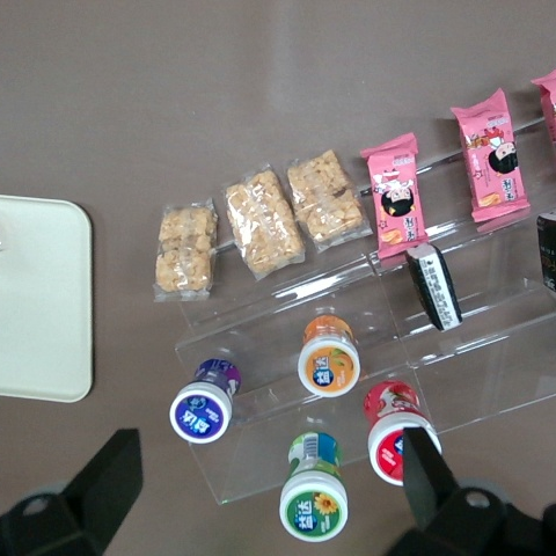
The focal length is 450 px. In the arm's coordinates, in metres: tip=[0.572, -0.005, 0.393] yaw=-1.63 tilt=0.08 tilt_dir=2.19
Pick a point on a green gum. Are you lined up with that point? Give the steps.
Green gum: pixel (313, 500)
Spot straight below the gripper: (318, 263)
Gap right in the picture ~ 0.001 m
Gap up in the picture ~ -0.156 m
Picture right, in the arm's axes = (cos(yaw), sin(yaw)) = (cos(-1.63), sin(-1.63)) = (-0.059, -0.998)
Picture up, in the arm's axes = (-sin(yaw), cos(yaw)) = (0.998, -0.059)
Move = gap right * picture right + gap up * picture up = 0.001 * (-0.059, -0.998) + (-0.156) * (0.998, -0.059) = (-0.156, 0.008) m
Goal = tip + move = (0.572, -0.005) + (-0.156, 0.008) = (0.416, 0.003) m
Length of the move = sqrt((-0.156)**2 + 0.008**2) = 0.156 m
Lined up (within 0.02 m)? 0.156 >= 0.02, so no
